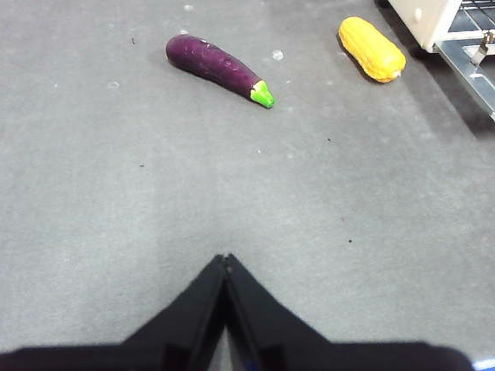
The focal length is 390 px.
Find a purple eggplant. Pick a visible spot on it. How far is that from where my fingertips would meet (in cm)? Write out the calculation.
Where the fingertips would meet: at (227, 282), depth ≈ 12.3 cm
Purple eggplant: at (193, 55), depth ≈ 50.7 cm
Ahead = object depth − fingertip depth = 50.7 − 12.3 = 38.4 cm
Right of the fingertips ≈ -4.0 cm
Down from the fingertips ≈ -20.0 cm
Total distance = √(ahead² + right² + down²) = √(38.4² + (-4.0)² + (-20.0)²) = 43.5 cm
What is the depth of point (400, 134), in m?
0.464
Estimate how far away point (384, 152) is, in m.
0.447
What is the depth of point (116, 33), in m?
0.592
